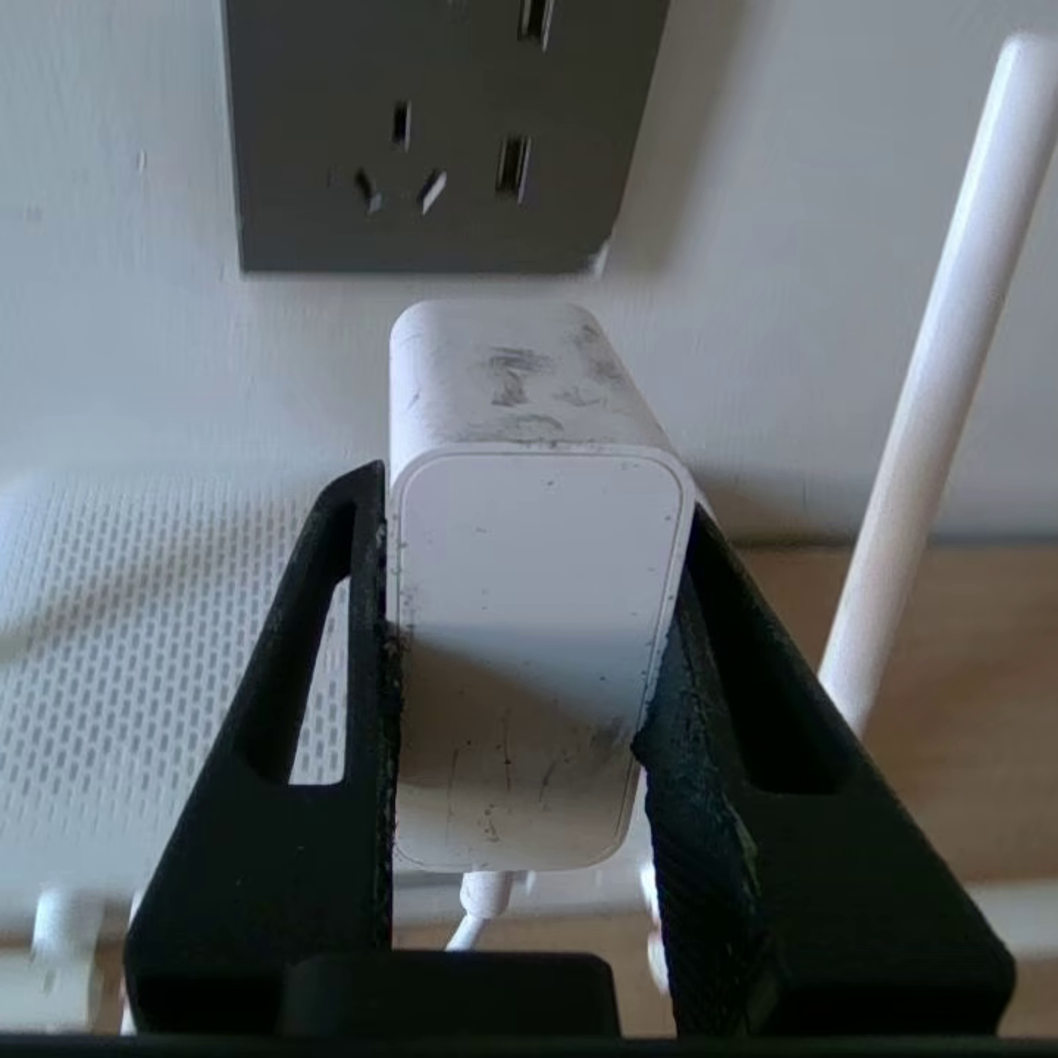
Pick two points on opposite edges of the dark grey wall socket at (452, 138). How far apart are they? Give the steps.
Real size ≈ 8.7 cm
Edge pixels: (231, 138), (638, 138)
Apparent size = 638 − 231 = 407 px
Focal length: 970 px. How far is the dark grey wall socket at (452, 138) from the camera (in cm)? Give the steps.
Depth = focal length × real size ÷ apparent size = 970 × 8.7 ÷ 407 = 20.7 cm
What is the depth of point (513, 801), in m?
0.11
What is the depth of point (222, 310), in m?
0.23
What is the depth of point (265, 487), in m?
0.27
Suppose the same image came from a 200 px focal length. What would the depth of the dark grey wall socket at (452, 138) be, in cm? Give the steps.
Depth = focal length × real size ÷ apparent size = 200 × 8.7 ÷ 407 = 4.3 cm
